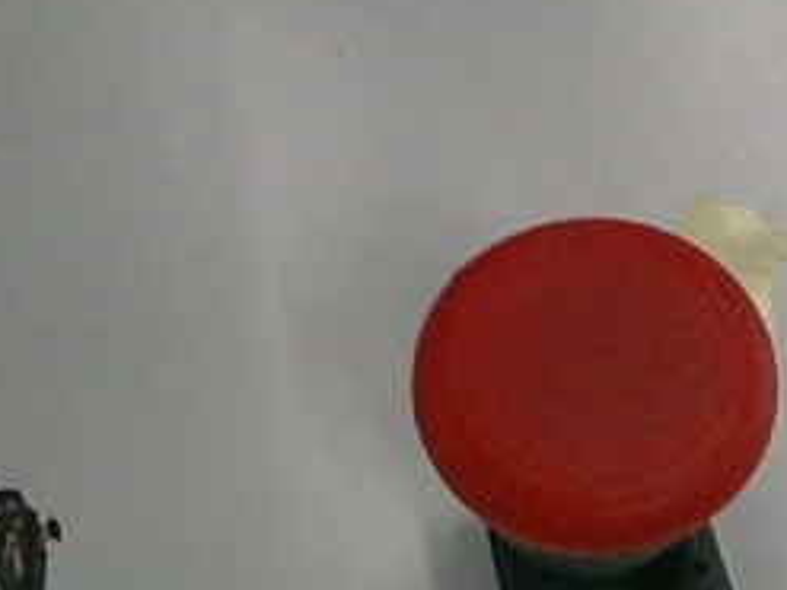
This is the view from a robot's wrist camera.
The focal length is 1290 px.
Input: width check, the red button vs 7cm: is it wider
Output: No
